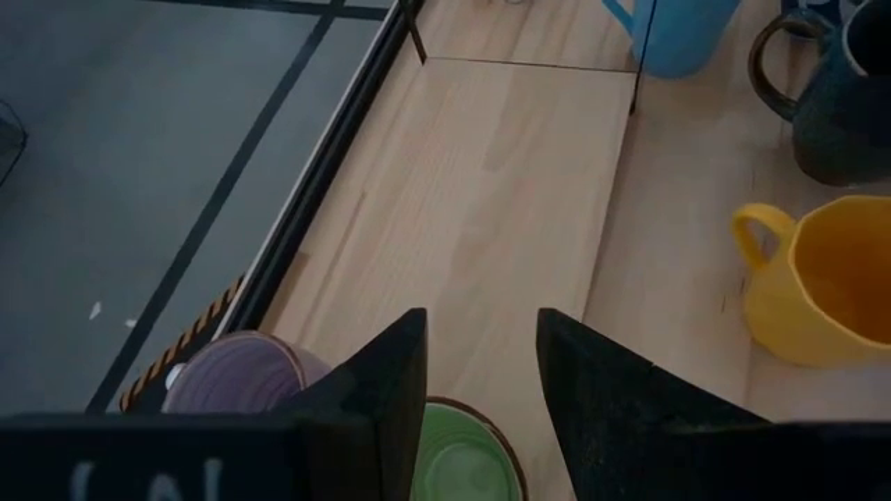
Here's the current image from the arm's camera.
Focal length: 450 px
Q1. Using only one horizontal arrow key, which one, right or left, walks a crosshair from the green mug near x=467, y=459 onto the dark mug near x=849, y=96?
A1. right

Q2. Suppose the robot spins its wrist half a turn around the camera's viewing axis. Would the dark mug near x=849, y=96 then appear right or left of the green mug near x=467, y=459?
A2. left

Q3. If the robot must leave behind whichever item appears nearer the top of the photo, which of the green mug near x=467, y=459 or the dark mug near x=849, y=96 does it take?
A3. the green mug

